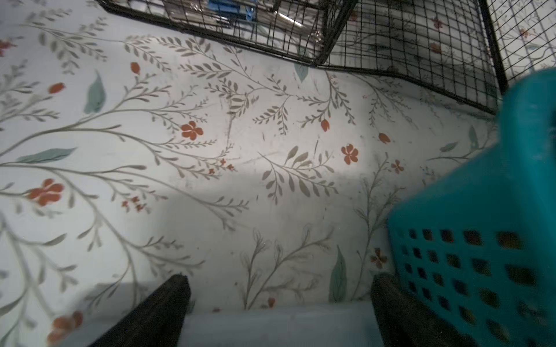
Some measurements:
sensor-to-point at (x=162, y=229) distance: 12.6 cm
nearest pick (the point at (x=411, y=171), the floral mat located at (x=210, y=156)): the floral mat located at (x=210, y=156)
the teal basket located at (x=481, y=210) vs the point at (x=198, y=50) nearer camera: the teal basket located at (x=481, y=210)
the point at (x=245, y=282) distance from lens: 12.7 cm
the point at (x=107, y=54) camera distance: 14.8 cm
